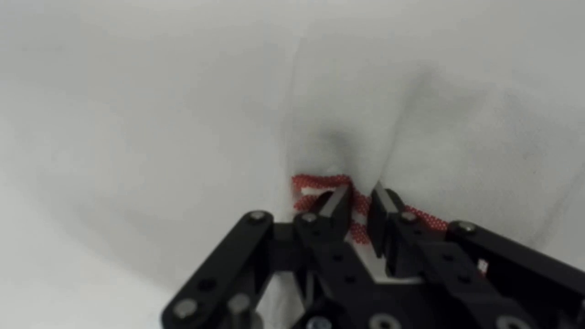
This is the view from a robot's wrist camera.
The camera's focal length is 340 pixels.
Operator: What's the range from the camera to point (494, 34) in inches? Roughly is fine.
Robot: 6 inches
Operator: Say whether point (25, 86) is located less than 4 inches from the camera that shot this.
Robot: no
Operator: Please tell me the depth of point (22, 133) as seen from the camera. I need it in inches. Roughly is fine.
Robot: 6 inches
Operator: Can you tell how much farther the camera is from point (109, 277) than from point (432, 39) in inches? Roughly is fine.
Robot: 1 inch
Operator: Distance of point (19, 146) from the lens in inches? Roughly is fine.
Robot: 6 inches
